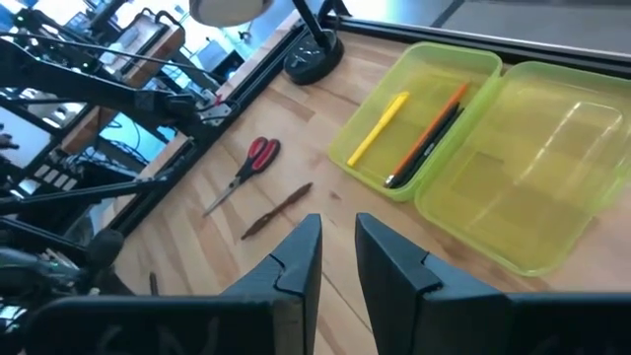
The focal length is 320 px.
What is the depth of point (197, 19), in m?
0.46
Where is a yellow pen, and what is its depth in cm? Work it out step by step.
Location: (399, 100)
Opposite edges: (350, 165), (405, 92)
Apparent size = √((405 - 350)² + (165 - 92)²) = 91 px
Physical size ≈ 13.4 cm
Distance = focal length × physical size / apparent size = 320 × 13.4 / 91 = 47.1 cm
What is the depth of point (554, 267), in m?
0.28
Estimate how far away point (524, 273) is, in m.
0.28
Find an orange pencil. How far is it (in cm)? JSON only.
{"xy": [458, 94], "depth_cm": 42.0}
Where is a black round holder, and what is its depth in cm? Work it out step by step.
Location: (312, 60)
Opposite edges: (287, 74), (339, 40)
Apparent size = √((339 - 287)² + (74 - 40)²) = 62 px
Physical size ≈ 11.9 cm
Distance = focal length × physical size / apparent size = 320 × 11.9 / 62 = 61.4 cm
